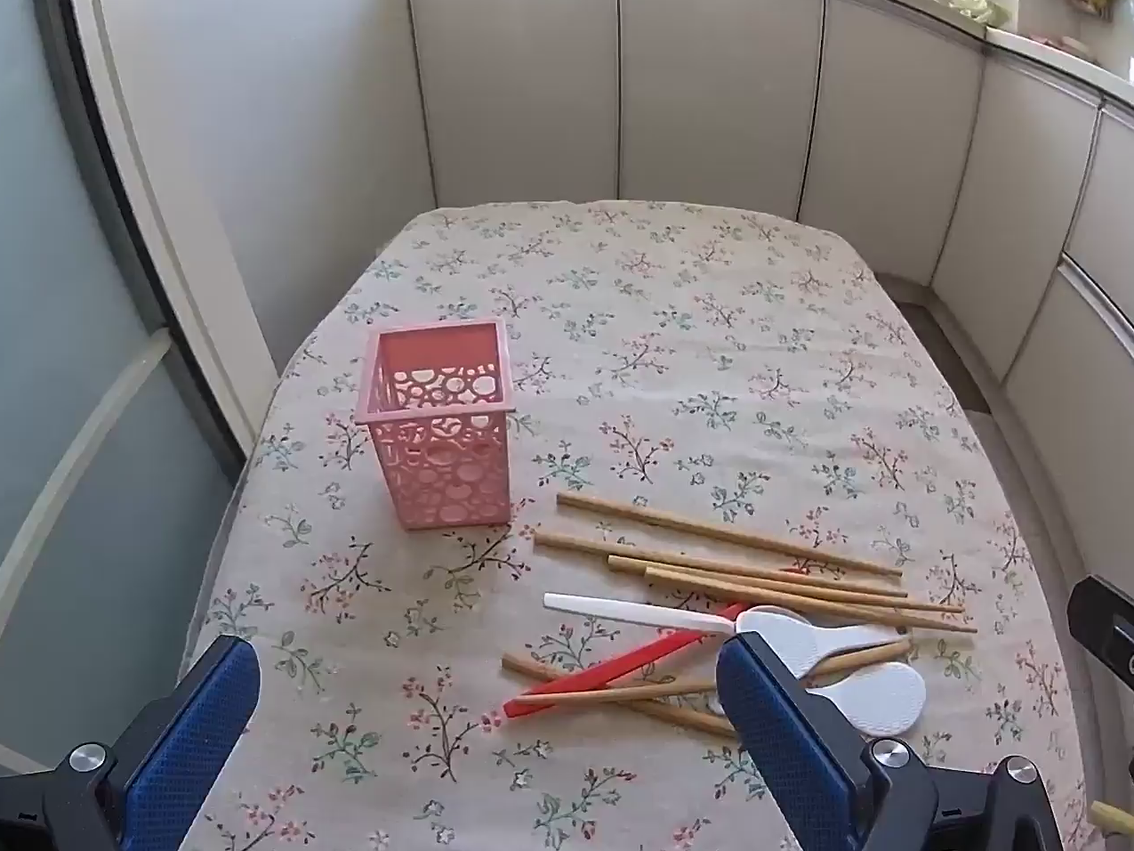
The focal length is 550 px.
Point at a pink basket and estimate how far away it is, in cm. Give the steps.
Location: (436, 391)
Opposite edges: (429, 325), (441, 526)
Size in pixels = sqrt((441 - 429)**2 + (526 - 325)**2) = 201 px
Real size ~ 12.0 cm
Depth = focal length * real size / size in pixels = 550 * 12.0 / 201 = 32.8 cm
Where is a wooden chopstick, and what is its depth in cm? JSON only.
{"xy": [594, 503], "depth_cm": 34.0}
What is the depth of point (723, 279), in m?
0.519
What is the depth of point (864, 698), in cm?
23.9
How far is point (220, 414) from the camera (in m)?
0.351
